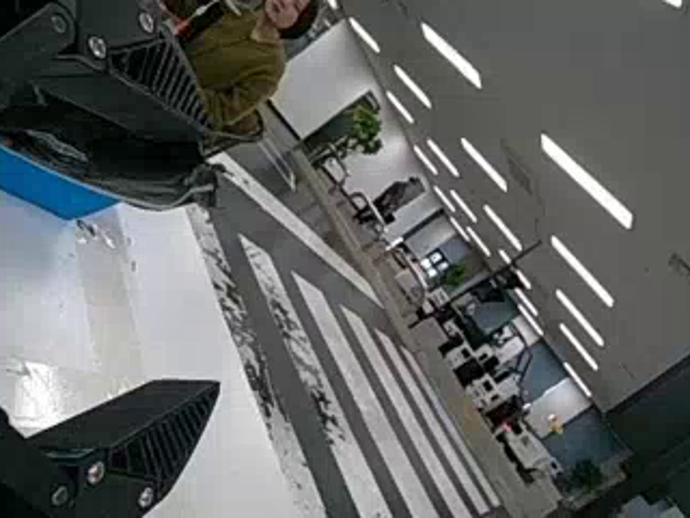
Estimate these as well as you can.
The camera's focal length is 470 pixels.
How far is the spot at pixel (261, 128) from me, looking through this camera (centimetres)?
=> About 220.4 centimetres
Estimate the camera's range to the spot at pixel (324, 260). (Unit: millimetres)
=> About 5523 millimetres
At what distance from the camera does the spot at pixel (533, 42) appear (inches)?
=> About 142.0 inches
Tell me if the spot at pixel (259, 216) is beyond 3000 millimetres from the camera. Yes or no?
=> Yes
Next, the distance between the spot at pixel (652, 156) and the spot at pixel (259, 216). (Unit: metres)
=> About 3.185 metres
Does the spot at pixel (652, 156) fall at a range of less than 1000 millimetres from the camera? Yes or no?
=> No
